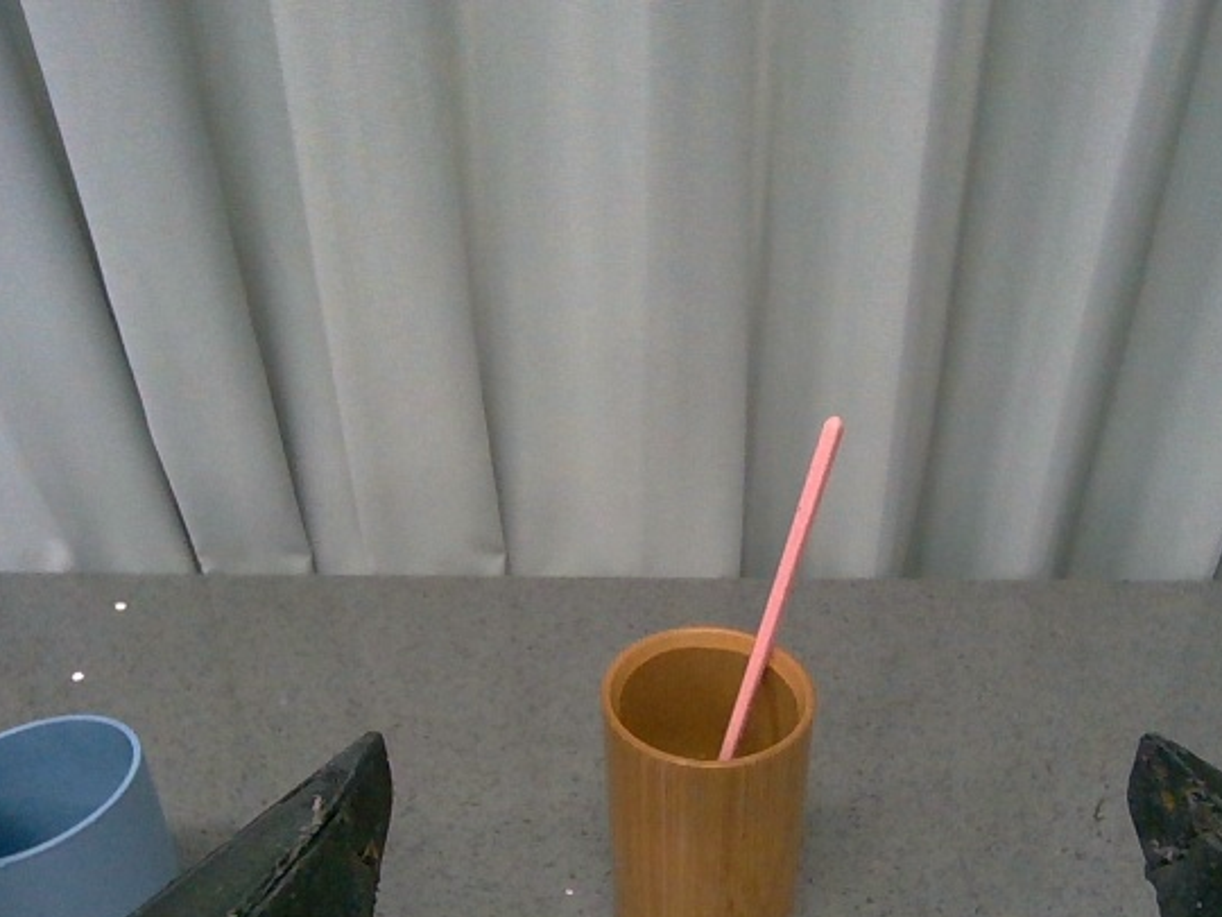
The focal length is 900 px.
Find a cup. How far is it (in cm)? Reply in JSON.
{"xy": [704, 827], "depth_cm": 32.9}
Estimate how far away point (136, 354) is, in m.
0.559
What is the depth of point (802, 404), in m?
0.625
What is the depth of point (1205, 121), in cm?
54.9
